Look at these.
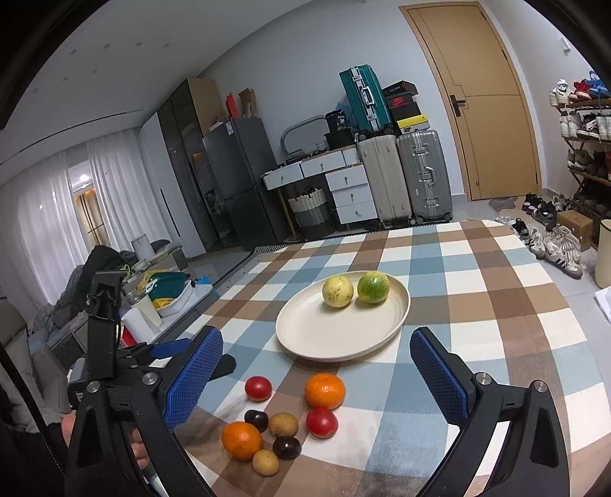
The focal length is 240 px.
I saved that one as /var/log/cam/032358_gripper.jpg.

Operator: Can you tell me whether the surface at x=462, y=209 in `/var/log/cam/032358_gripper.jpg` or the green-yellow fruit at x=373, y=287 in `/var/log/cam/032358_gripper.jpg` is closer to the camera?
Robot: the green-yellow fruit at x=373, y=287 in `/var/log/cam/032358_gripper.jpg`
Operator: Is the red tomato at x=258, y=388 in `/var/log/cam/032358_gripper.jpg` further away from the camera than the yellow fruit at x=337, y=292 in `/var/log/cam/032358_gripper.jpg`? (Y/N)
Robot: N
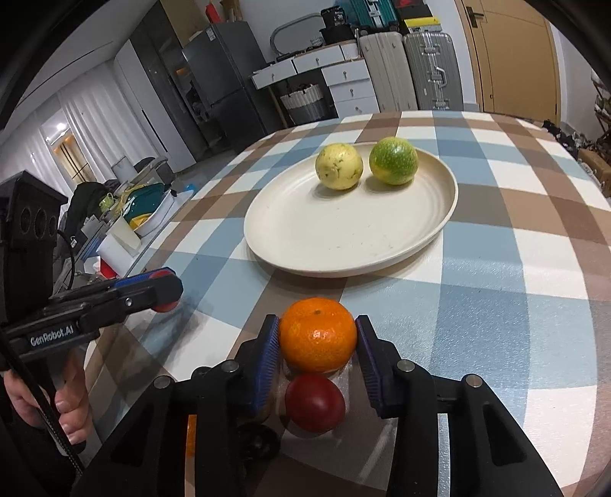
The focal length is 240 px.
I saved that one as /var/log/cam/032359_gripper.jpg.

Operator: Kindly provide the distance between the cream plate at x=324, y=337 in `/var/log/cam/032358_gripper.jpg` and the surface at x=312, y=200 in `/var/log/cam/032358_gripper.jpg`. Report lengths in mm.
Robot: 2113 mm
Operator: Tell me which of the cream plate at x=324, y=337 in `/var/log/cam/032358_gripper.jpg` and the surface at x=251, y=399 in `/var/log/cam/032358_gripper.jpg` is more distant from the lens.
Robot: the cream plate at x=324, y=337 in `/var/log/cam/032358_gripper.jpg`
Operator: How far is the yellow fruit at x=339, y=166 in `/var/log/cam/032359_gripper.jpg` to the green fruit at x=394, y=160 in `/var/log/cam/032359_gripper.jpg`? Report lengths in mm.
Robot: 52 mm
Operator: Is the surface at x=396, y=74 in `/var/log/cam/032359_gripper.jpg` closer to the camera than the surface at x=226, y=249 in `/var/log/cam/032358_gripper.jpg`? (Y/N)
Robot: Y
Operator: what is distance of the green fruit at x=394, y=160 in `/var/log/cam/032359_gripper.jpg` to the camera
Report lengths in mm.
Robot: 190 mm
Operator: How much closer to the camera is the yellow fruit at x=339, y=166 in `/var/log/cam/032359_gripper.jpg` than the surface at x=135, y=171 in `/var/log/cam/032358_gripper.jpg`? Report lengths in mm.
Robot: 2518 mm
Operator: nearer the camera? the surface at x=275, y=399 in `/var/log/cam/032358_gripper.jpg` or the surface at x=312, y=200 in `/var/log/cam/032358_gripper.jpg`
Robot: the surface at x=275, y=399 in `/var/log/cam/032358_gripper.jpg`
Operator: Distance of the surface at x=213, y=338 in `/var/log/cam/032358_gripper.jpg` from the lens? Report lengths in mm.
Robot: 100 mm
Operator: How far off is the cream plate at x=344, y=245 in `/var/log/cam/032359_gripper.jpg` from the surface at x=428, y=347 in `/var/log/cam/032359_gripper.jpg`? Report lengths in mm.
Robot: 103 mm
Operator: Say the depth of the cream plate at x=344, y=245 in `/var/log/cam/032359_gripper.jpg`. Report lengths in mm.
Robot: 189 mm
